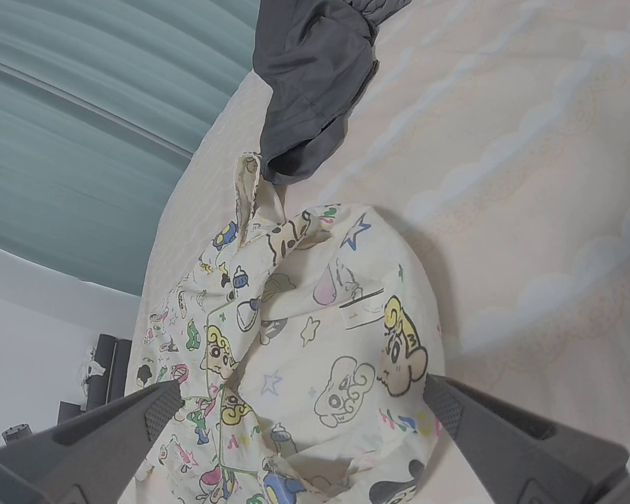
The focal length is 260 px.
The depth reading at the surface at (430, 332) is 0.107 meters.
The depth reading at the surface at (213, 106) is 1.235 meters.
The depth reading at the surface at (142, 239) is 1.769 meters.
